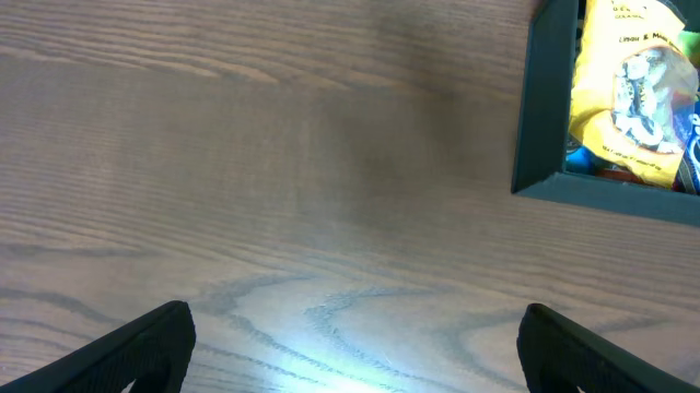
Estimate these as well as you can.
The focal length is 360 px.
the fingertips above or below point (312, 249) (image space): Below
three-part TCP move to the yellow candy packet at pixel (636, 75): Right 21.1 centimetres; up 3.8 centimetres; forward 20.4 centimetres
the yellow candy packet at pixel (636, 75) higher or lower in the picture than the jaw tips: Higher
